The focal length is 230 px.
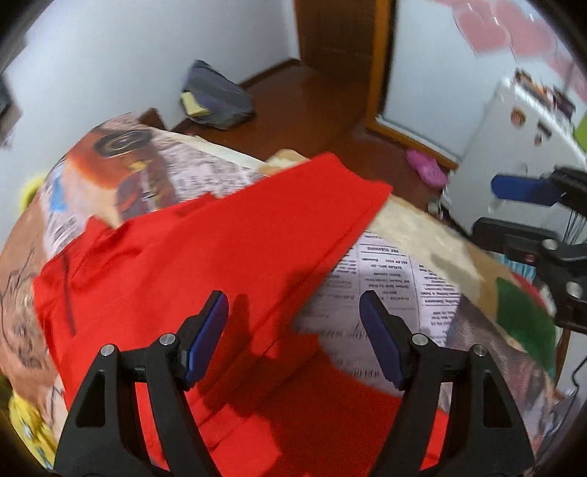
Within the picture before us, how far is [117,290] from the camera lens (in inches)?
6.60

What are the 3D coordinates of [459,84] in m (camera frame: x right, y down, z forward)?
(0.630, -0.577, 0.531)

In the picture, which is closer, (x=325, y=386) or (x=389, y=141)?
(x=325, y=386)

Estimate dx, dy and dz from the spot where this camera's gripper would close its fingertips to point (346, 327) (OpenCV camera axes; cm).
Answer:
(3.8, 3.2, 2.0)

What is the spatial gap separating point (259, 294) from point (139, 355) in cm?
9.1

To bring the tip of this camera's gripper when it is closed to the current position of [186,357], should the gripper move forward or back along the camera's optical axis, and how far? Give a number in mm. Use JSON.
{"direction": "back", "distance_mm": 65}

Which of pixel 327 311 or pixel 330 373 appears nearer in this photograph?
pixel 330 373

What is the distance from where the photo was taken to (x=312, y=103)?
1213mm

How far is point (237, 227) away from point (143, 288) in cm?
9.6

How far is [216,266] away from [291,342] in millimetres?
77

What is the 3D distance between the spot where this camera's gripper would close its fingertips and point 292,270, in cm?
2.9

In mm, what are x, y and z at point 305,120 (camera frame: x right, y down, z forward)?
(60, -634, 1123)

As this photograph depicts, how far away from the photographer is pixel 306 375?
126 millimetres

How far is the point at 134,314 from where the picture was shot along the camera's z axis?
13.9 cm

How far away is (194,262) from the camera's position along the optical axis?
16.3 centimetres

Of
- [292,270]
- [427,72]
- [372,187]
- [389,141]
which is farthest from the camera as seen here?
[389,141]

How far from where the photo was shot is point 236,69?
4.003 ft

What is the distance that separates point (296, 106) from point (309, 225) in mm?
1277

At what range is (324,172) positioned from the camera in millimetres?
232

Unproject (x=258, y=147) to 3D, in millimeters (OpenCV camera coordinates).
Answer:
(-177, -438, 1045)

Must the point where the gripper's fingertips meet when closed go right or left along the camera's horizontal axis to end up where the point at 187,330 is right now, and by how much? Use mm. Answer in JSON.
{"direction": "left", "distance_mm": 44}

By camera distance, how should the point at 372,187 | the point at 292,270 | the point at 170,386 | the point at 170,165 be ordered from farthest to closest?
the point at 170,165 > the point at 372,187 > the point at 292,270 > the point at 170,386

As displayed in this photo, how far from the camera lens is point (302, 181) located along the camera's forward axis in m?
0.220

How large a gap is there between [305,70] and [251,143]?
3.488 feet

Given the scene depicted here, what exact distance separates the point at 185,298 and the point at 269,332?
0.219ft

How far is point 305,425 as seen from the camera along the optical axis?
0.102 metres

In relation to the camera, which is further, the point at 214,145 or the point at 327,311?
the point at 214,145
